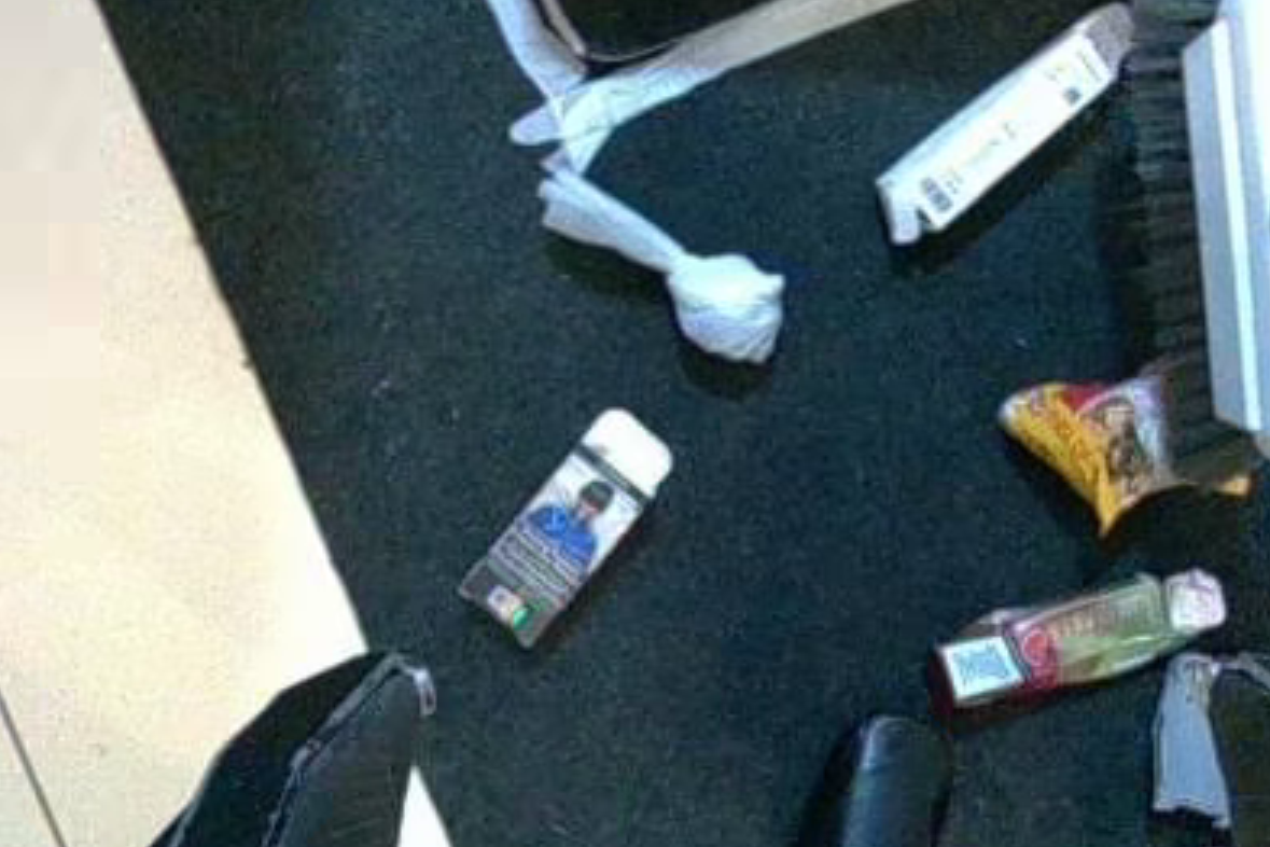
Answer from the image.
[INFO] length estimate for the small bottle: 12.5 cm.
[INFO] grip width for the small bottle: 4.9 cm.
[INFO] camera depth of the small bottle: 65.9 cm.
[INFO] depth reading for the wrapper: 66.0 cm.
